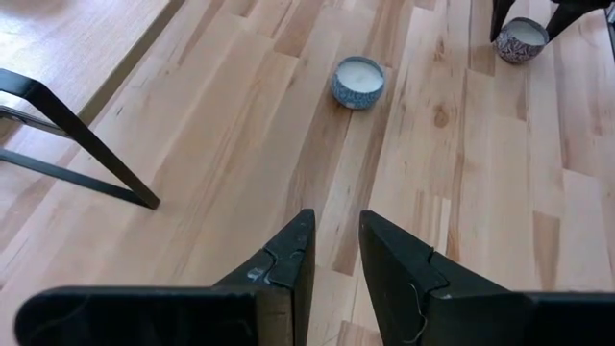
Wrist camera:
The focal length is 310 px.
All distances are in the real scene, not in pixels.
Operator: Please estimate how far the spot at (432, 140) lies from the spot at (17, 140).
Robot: Roughly 46.0 cm.
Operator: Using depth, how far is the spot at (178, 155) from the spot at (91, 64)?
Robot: My estimate is 14.7 cm.
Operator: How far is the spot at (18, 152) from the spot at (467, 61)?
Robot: Around 55.9 cm, point to point.
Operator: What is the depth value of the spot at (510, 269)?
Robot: Close to 31.7 cm.
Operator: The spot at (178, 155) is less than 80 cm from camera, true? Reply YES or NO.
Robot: YES.
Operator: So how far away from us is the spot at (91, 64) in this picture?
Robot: Its depth is about 19.7 cm.
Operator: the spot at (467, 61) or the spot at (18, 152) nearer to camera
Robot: The spot at (18, 152) is closer.
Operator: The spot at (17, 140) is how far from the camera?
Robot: About 32.4 cm from the camera.
